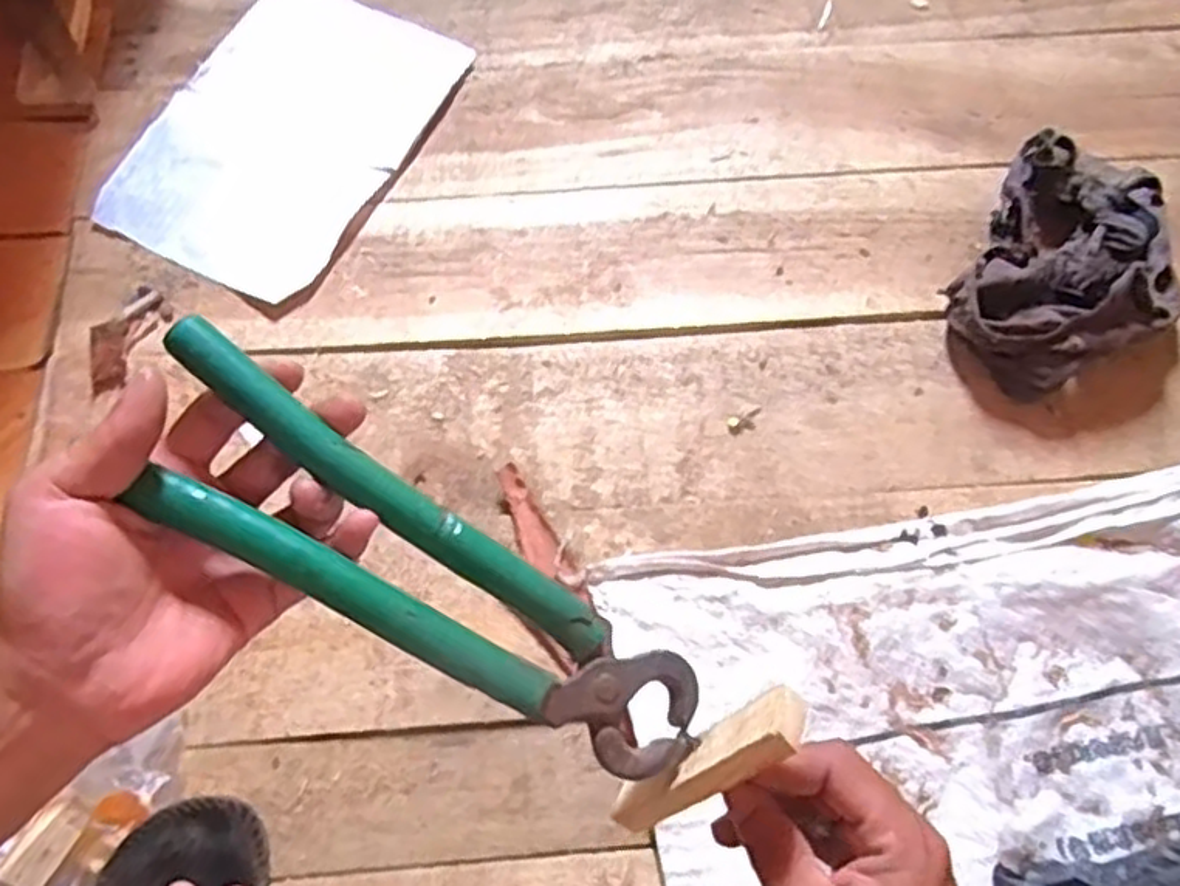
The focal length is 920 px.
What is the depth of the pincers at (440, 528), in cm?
34.8
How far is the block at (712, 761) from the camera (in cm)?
34.9
